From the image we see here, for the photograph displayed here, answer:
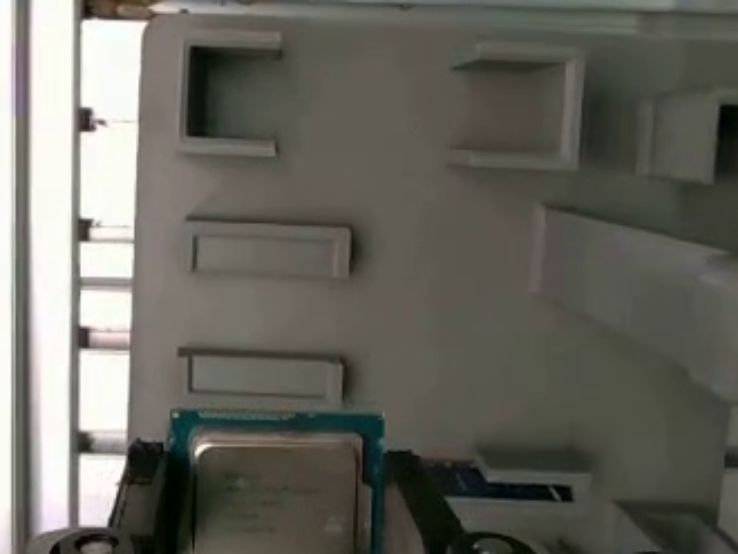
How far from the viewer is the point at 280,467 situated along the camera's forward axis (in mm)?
156

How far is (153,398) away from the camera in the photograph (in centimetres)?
31.8

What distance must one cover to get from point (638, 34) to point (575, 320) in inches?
4.08

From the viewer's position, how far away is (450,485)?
316mm

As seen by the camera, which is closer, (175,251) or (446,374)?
(175,251)

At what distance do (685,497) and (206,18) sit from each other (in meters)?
0.246

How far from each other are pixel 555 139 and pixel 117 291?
160mm

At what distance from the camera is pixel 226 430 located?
0.510 ft

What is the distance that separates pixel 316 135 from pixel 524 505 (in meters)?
0.143

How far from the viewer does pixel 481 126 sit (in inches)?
12.45

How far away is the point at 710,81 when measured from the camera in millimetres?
328

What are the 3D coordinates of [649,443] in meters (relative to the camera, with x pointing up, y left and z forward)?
(-0.060, -0.100, 0.345)

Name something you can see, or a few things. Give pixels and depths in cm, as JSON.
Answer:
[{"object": "cpu", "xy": [276, 543], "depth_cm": 15.8}]

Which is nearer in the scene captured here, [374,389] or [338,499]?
[338,499]

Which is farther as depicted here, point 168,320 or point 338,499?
point 168,320

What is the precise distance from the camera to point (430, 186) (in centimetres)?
31.7

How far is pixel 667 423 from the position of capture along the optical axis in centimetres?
34.5

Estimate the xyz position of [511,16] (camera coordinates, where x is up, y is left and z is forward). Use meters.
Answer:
(0.093, -0.050, 0.319)
